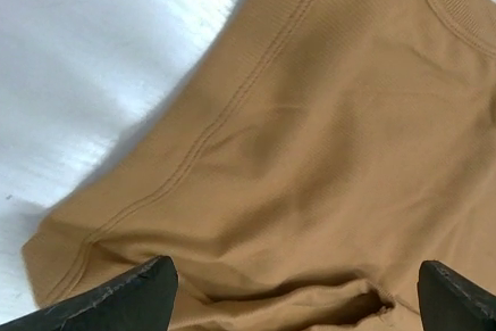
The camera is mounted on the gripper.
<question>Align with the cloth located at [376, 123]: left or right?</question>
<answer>right</answer>
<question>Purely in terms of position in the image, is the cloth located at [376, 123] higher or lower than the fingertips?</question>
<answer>higher</answer>
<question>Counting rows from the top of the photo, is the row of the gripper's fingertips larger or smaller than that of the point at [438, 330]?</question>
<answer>smaller</answer>
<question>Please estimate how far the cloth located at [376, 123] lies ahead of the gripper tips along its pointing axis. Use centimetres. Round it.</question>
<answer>10 cm</answer>
